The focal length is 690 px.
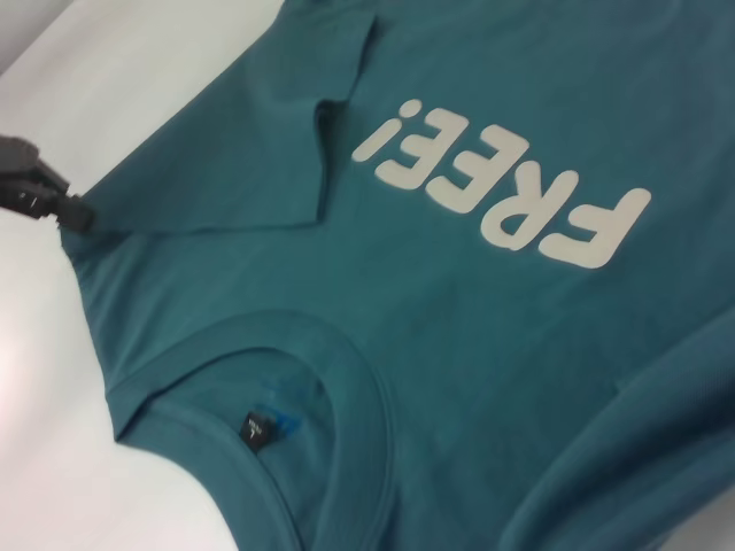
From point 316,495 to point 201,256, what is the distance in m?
0.206

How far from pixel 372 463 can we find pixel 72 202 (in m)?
0.298

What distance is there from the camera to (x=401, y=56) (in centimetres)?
50.3

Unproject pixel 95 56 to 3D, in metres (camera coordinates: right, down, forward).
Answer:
(-0.283, -0.226, 0.717)

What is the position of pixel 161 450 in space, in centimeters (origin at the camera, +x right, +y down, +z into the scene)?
(-12.2, 9.9, 40.3)

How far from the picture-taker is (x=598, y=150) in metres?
0.391

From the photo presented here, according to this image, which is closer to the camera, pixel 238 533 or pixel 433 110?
pixel 238 533

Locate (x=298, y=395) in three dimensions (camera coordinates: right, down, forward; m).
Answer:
(-0.042, 0.064, 0.383)

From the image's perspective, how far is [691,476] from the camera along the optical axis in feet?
0.904

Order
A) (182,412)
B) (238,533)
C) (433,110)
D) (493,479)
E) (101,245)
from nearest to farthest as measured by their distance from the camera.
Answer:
(493,479) → (238,533) → (182,412) → (433,110) → (101,245)

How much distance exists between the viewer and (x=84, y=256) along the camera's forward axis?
52.8 cm

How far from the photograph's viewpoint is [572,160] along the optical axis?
1.298 feet

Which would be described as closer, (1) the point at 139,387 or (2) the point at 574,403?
(2) the point at 574,403

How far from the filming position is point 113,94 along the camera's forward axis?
65.8 cm

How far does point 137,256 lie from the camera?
50.4 centimetres

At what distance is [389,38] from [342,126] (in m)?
0.082

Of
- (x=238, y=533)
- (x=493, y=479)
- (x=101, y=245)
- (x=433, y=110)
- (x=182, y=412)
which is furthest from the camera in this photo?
(x=101, y=245)

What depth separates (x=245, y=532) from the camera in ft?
1.153

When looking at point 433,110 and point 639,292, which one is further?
point 433,110

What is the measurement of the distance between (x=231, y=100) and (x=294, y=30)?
0.253 feet

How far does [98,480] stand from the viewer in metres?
0.415

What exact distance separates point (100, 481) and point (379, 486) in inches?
7.28

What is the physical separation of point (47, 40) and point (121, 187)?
35.9 centimetres
